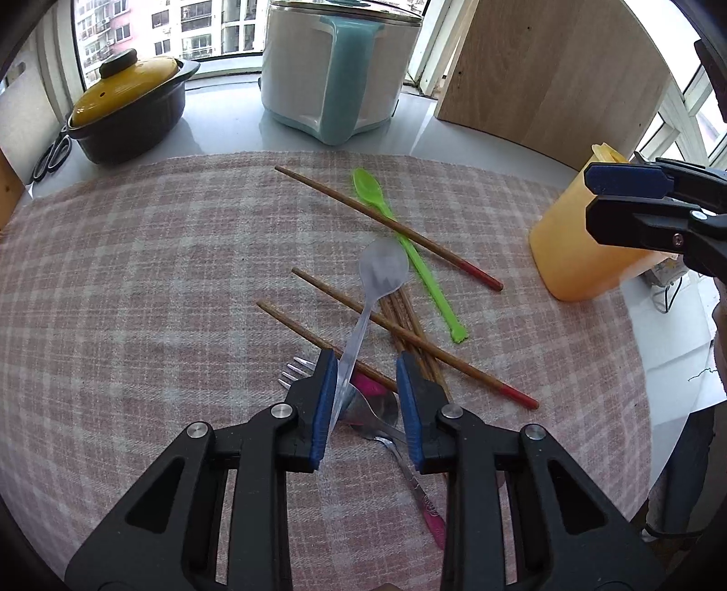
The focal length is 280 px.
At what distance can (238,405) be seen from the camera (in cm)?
14.9

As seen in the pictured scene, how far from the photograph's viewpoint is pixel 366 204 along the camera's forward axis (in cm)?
23.7

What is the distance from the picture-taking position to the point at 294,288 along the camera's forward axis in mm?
191

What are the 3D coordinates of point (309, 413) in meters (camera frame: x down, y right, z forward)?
(0.038, -0.017, 0.077)

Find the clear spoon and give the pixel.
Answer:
[379,277]

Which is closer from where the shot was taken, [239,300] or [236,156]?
[239,300]

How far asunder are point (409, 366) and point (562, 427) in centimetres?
20.5

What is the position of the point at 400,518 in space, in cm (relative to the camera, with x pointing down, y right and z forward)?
(15.0, 2.3, 13.6)

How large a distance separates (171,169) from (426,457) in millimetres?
303

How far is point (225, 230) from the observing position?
0.648 ft

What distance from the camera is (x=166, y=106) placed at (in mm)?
197

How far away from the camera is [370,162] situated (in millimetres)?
265

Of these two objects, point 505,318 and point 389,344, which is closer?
point 389,344

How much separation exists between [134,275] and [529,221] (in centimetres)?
40.3

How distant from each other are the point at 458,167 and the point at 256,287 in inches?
10.20

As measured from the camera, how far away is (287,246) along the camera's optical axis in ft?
0.67

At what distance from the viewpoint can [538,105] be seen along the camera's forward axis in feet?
1.06

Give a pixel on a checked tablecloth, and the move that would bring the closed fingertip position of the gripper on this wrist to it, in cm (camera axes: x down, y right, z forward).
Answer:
(136, 281), offset (-3.9, -17.5, 3.1)

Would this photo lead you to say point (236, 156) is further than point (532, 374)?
Yes
